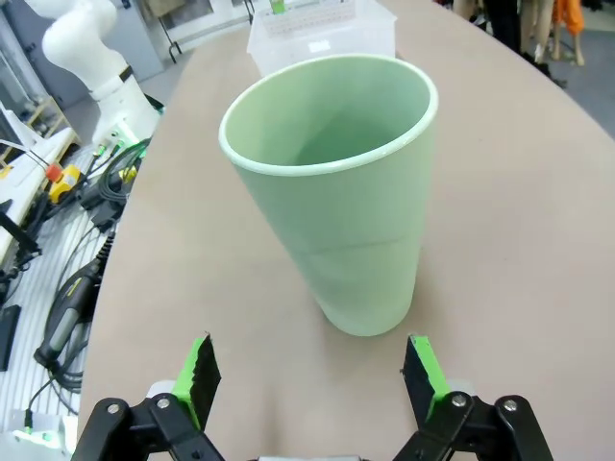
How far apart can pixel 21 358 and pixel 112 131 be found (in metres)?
0.540

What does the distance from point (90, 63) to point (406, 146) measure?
76.4cm

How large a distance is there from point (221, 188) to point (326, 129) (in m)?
0.212

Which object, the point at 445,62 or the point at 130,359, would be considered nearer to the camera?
the point at 130,359

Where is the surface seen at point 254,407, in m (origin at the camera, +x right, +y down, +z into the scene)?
(-0.037, 0.111, 0.219)

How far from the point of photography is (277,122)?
0.548ft

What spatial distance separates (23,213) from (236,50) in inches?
26.52

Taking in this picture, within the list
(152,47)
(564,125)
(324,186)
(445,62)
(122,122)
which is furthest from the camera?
(152,47)

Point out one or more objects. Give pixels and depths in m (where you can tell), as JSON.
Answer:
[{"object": "basket", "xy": [317, 29]}, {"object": "cup", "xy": [336, 192], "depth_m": 0.112}]

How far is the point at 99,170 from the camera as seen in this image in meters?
0.698

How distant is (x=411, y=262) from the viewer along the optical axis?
173 millimetres

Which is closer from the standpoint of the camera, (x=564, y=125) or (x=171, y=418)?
(x=171, y=418)

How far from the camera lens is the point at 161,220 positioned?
359 millimetres

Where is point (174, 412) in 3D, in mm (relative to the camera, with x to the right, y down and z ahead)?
(-39, 48, 88)

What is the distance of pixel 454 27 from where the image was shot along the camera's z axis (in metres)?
0.516

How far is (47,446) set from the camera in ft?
1.034

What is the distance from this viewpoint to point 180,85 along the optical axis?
1.963 feet

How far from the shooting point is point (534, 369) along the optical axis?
186 millimetres
